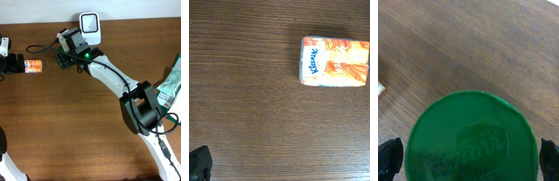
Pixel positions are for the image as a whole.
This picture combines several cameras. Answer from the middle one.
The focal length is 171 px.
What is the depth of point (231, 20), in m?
0.202
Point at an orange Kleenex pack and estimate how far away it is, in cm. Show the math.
Location: (334, 62)
Edge pixels: (300, 60), (367, 65)
Size in the image = √((367 - 300)² + (65 - 60)²) = 67 px
Physical size ≈ 7.7 cm
Distance = focal length × physical size / size in the image = 171 × 7.7 / 67 = 19.7 cm
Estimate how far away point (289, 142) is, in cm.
21.9
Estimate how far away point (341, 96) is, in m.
0.218
